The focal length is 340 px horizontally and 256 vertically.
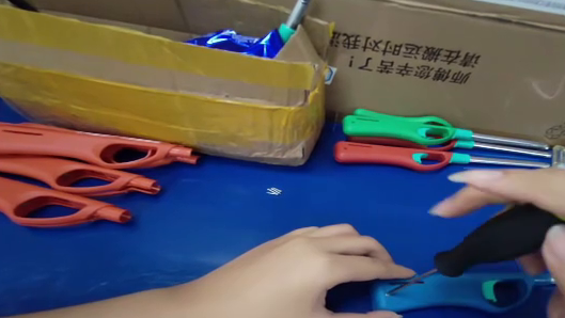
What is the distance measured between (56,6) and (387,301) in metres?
0.43

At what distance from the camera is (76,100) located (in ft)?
1.10

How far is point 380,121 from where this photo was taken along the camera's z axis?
0.38 meters

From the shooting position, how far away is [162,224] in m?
0.30

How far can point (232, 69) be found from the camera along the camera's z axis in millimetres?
260

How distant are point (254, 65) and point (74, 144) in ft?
0.60

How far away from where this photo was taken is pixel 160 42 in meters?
0.26

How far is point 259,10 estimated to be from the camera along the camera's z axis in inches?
13.04

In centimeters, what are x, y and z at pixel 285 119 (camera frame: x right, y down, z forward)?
(0.5, -4.0, 29.3)

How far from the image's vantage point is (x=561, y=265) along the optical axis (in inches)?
3.80

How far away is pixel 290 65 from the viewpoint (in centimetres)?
25.0

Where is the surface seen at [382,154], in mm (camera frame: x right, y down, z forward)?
(108, -7, 357)

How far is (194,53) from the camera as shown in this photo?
26.0 cm

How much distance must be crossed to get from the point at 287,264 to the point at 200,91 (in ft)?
0.59

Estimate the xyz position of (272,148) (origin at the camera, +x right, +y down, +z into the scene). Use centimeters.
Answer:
(-0.6, -1.1, 32.3)

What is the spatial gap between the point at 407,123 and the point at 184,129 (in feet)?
0.76
